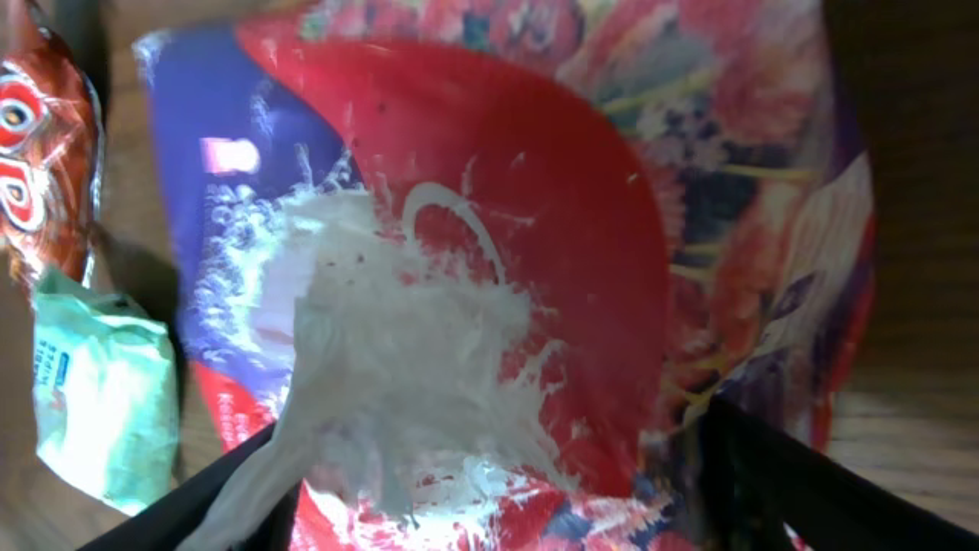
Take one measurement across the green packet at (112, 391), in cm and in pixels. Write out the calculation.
Physical span ≈ 5.6 cm
Edges: (34, 391), (175, 391)
Span in the image = 175 − 34 = 141 px
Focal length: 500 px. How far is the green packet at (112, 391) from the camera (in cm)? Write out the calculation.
Depth = focal length × physical span ÷ span in the image = 500 × 5.6 ÷ 141 = 19.9 cm
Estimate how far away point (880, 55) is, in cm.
8.5
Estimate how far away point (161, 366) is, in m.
0.203
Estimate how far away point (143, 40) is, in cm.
17.9
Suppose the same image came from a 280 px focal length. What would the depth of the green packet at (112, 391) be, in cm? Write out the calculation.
Depth = focal length × physical span ÷ span in the image = 280 × 5.6 ÷ 141 = 11.1 cm
